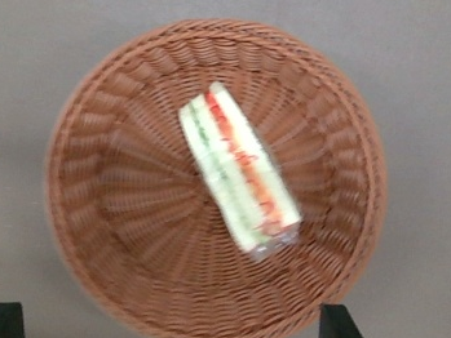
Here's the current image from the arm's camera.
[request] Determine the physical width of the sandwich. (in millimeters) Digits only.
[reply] 52
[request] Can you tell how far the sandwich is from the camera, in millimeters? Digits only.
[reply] 383
